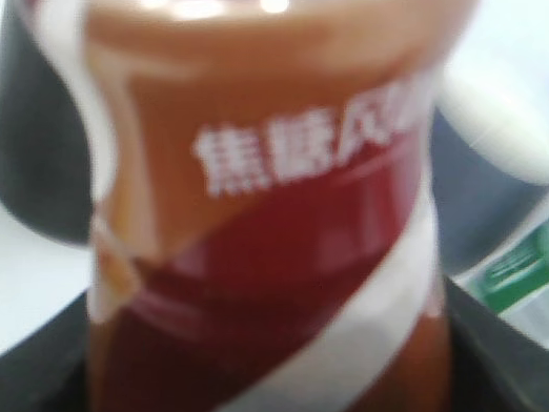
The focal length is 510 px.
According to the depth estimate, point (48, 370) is 7.6 cm from the camera.
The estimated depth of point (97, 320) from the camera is 9.0 cm.
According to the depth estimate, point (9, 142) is 15.8 cm from the camera.
